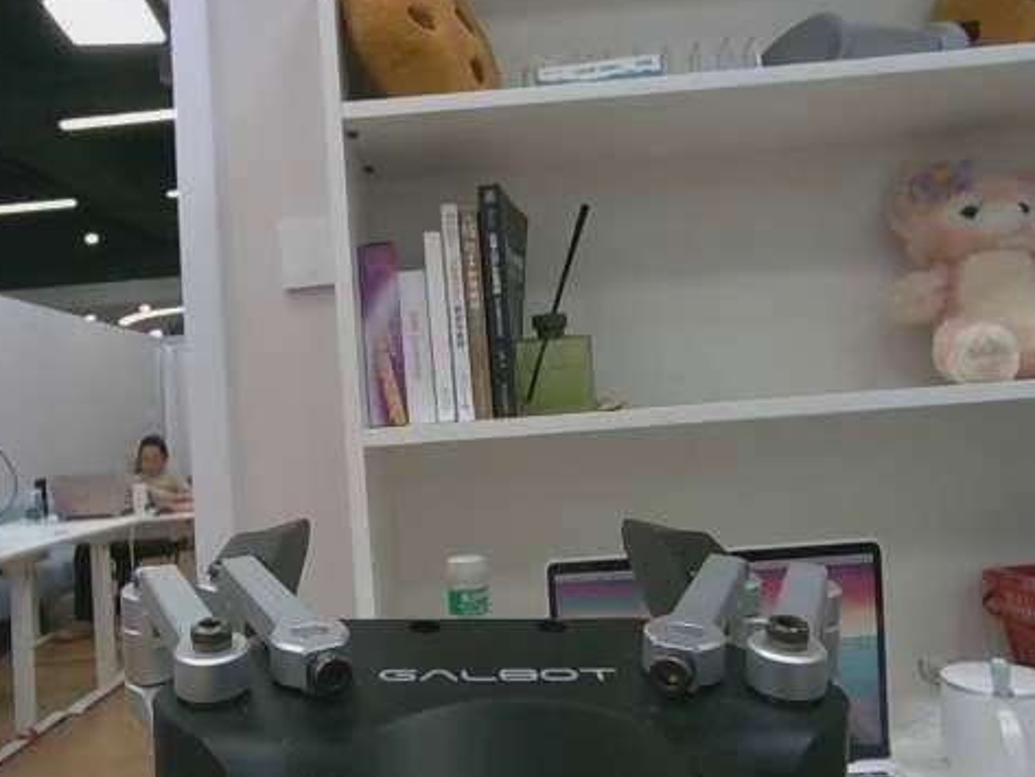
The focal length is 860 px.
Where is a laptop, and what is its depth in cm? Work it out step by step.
Location: (79, 497)
Edge pixels: (49, 498), (127, 494)
Apparent size = √((127 − 49)² + (498 − 494)²) = 78 px
Physical size ≈ 42.3 cm
Distance = focal length × physical size ÷ apparent size = 860 × 42.3 ÷ 78 = 466.4 cm
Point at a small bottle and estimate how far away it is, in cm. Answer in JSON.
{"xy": [469, 576], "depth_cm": 87.6}
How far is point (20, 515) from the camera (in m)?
4.59
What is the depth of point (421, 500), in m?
1.10
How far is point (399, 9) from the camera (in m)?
0.91
